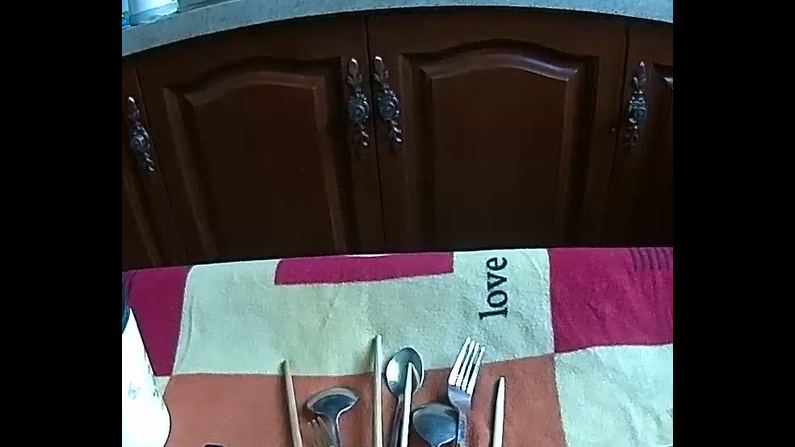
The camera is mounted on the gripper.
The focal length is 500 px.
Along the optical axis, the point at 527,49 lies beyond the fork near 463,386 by 34.6 cm.
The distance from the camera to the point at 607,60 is 70.8 cm.
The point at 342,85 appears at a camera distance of 76.0 cm.
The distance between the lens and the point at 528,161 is 80.8 cm.
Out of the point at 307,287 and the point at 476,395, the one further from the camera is the point at 307,287.
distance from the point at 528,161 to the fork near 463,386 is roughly 52.2 cm
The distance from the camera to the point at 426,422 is 34.0 cm.
